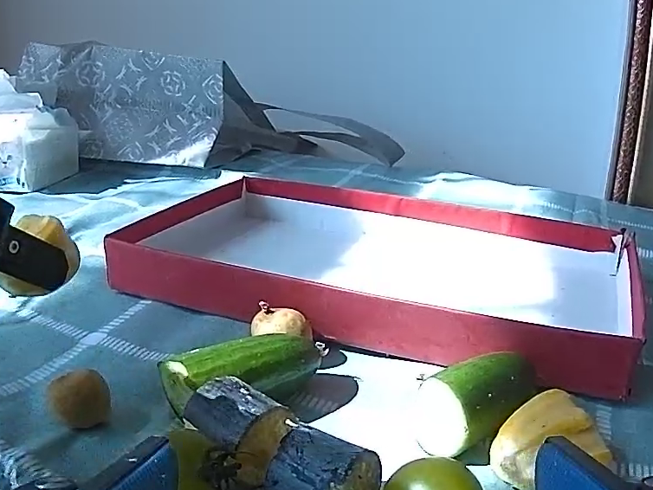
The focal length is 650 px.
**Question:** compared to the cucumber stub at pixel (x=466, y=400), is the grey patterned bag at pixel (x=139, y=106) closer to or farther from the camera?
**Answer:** farther

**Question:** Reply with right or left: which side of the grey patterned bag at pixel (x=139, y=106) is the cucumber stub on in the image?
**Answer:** right

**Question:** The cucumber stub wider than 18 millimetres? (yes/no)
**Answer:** yes

